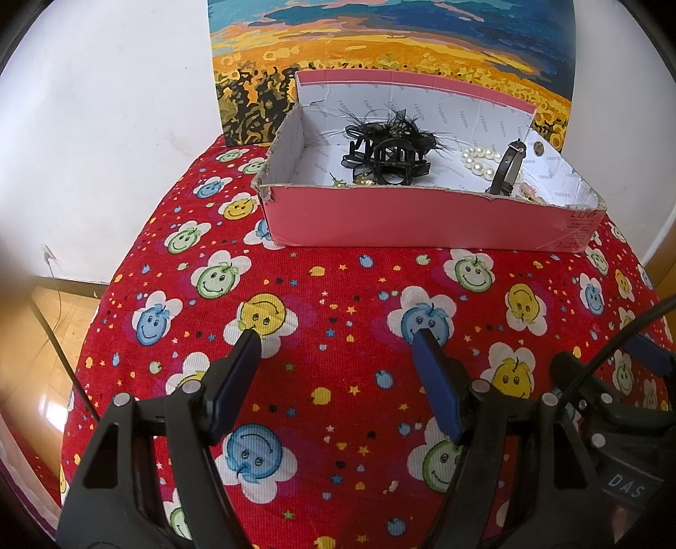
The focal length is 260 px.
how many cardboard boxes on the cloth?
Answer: just one
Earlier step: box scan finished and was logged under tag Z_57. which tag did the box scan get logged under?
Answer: The box scan was logged under tag Z_57.
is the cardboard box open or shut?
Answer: open
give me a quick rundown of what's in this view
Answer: Two dark gripper jaws face a red cloth with smiley flowers, where a pink box holds black hair accessories, pearl-like beads and a dark-strapped item, with a colorful painting behind it.
How far does the sunflower painting located at [380, 63] lie from the point of view of this shot? (Unit: mm)
Answer: 220 mm.
